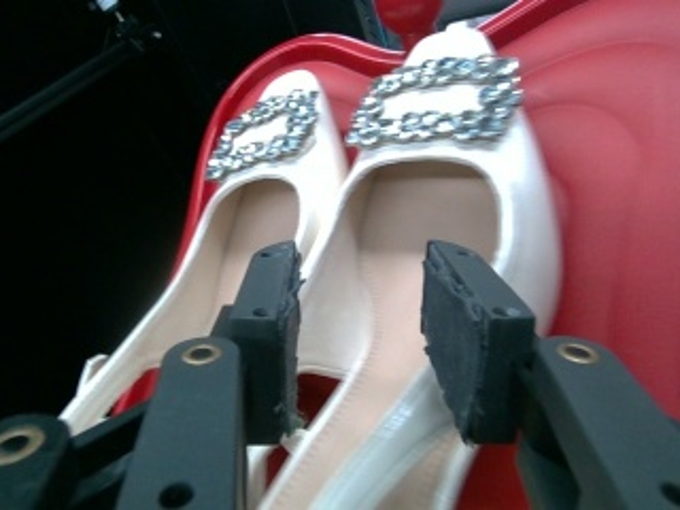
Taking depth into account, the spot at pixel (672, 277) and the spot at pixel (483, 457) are 0.08 meters apart.
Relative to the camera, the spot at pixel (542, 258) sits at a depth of 0.14 meters.
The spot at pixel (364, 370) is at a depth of 0.16 meters.
